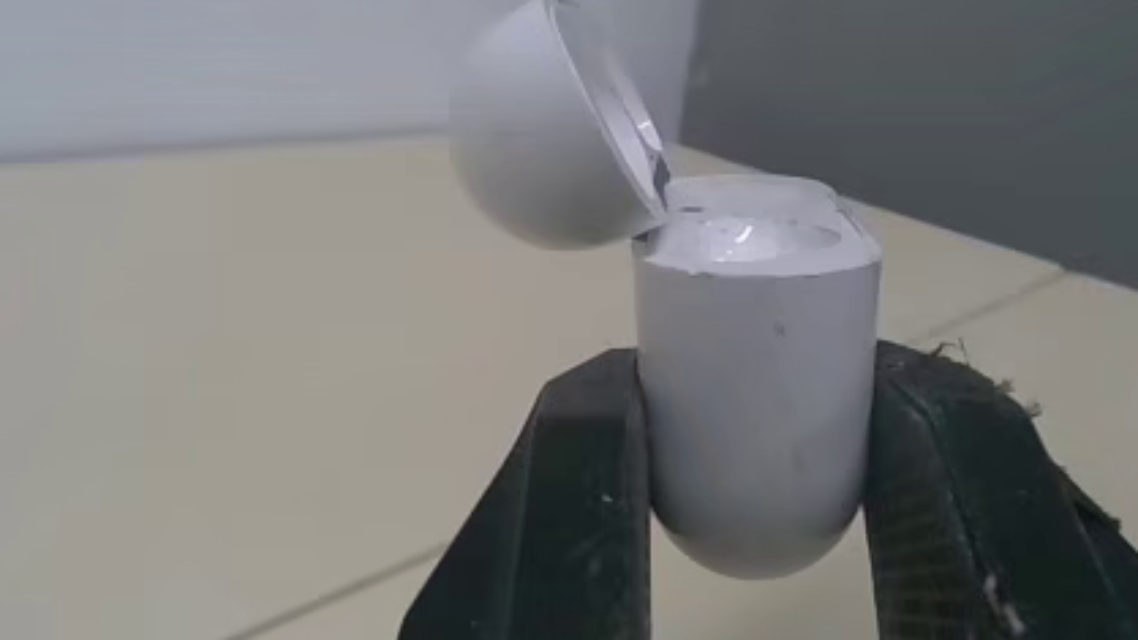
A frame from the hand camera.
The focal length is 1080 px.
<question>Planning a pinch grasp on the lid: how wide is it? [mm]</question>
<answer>17</answer>
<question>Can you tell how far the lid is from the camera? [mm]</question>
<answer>88</answer>
